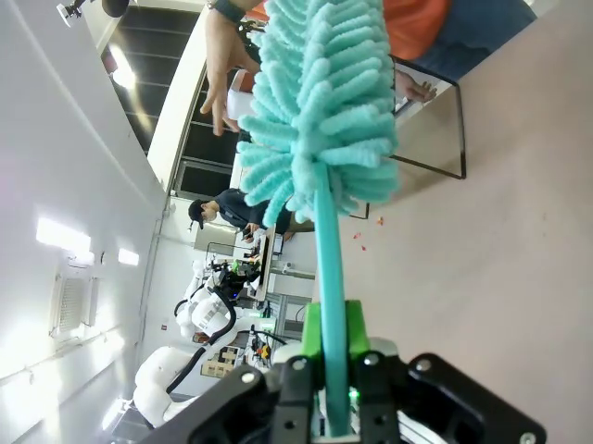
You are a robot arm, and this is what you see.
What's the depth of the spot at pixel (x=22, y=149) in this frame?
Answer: 1603 mm
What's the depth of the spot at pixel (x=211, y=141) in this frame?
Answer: 6124 mm
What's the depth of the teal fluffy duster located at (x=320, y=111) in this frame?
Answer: 139 mm
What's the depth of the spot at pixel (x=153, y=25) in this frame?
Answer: 5263 mm
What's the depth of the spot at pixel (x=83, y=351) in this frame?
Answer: 3003 mm
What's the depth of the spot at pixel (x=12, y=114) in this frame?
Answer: 1394 mm
